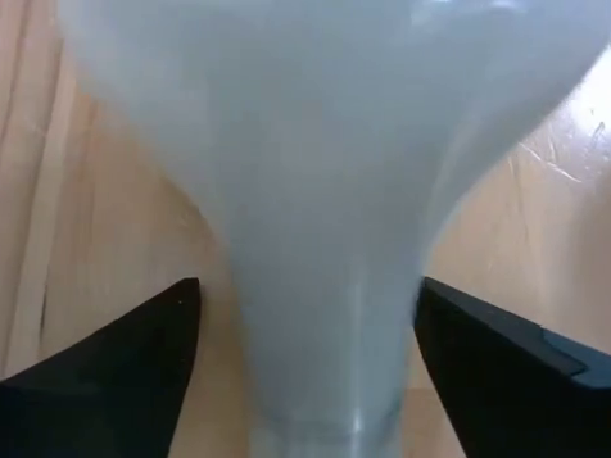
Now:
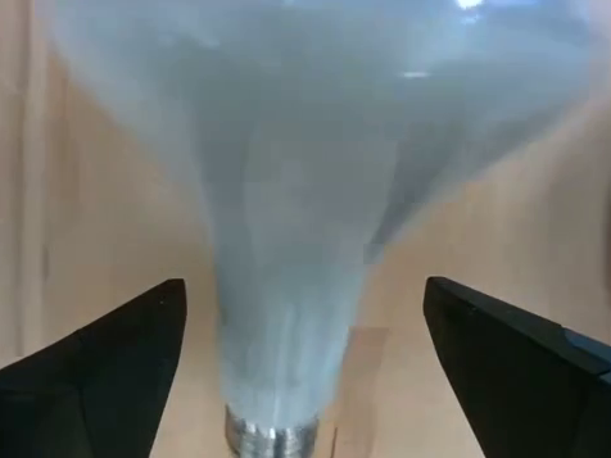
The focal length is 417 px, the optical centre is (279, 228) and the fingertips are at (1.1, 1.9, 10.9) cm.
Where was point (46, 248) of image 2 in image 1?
[47, 293]
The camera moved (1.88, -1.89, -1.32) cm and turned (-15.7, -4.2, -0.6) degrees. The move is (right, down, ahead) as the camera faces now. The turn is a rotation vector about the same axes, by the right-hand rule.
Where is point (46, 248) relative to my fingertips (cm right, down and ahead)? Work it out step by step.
In image 1: (47, 293)
Lens distortion: small
Corrected for the turn = (47, 293) rotated by (15.7, 4.2, 0.6) degrees = (86, 175)
Shift in y = 175 - 248 = -73 px
Pixels from centre = 175 - 228 = -53 px
Depth = (focal length * move down - pixels from centre * move ahead) / shift = (417 * (-1.89) - (-53) * (-1.32)) / (-73) = (-788.13 - 69.96) / (-73) = -858.09 / (-73) = 11.8 cm
Right of the camera = (x - centre x) * depth / focal length = (46 - 279) * 11.8 / 417 = -6.6 cm
Down from the camera = (y - centre y) * depth / focal length = (248 - 228) * 11.8 / 417 = 0.6 cm
From the fingertips = (right, down, depth) - fingertips = (-6.6, 0.6, 11.8) - (1.1, 1.9, 10.9) = (-7.7, -1.3, 0.9) cm
Is that point where the fingertips would close? no
